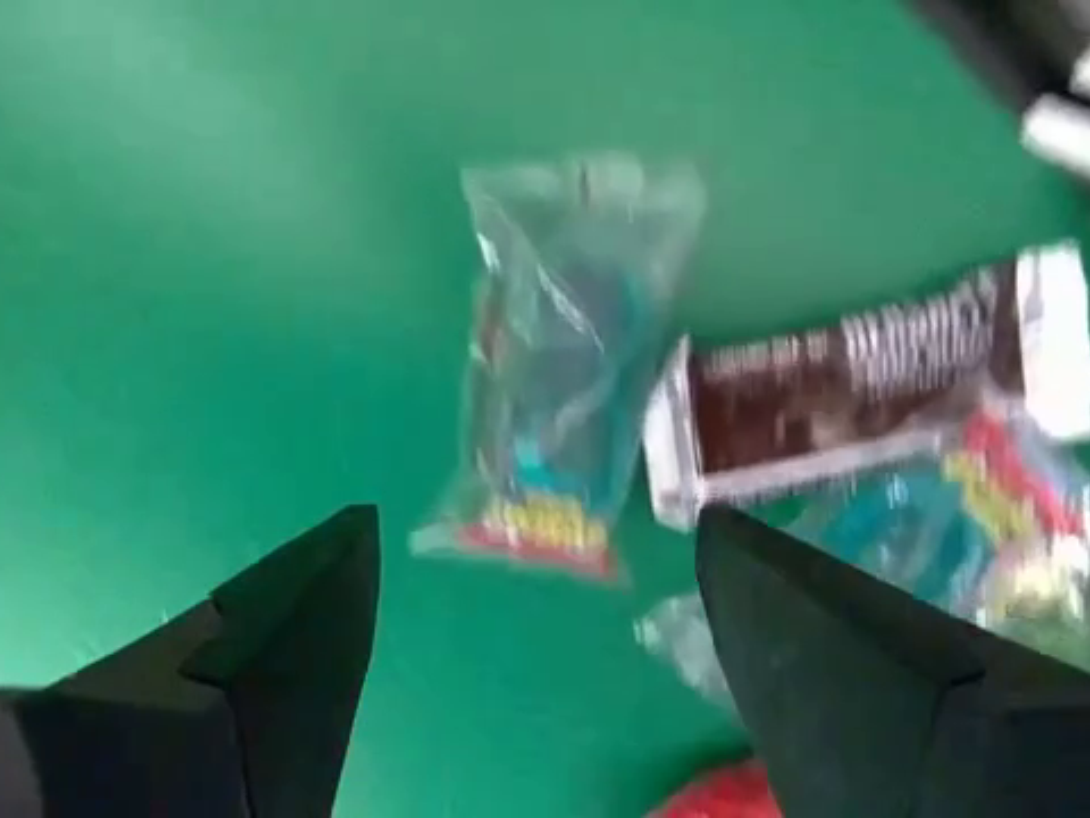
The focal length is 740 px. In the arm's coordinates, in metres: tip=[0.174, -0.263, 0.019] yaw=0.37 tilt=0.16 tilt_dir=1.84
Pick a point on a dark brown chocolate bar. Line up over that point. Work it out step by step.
Dark brown chocolate bar: at (866, 373)
Where the gripper would land: (532, 487)
Gap right in the image ≈ 0.060 m
Gap up in the image ≈ 0.022 m
Image right, in the arm's axes = (cos(yaw), sin(yaw)) = (cos(0.37), sin(0.37)) = (0.932, 0.362)
Image up, in the arm's axes = (-sin(yaw), cos(yaw)) = (-0.362, 0.932)
Move = gap right · image right + gap up · image up = 0.060 · (0.932, 0.362) + 0.022 · (-0.362, 0.932) = (0.048, 0.042) m
New position = tip + move = (0.174, -0.263) + (0.048, 0.042) = (0.222, -0.221) m
Distance to move = √(0.048² + 0.042²) = 0.064 m
Lined up before the move (within 0.02 m)? 0.064 ≥ 0.02, so no
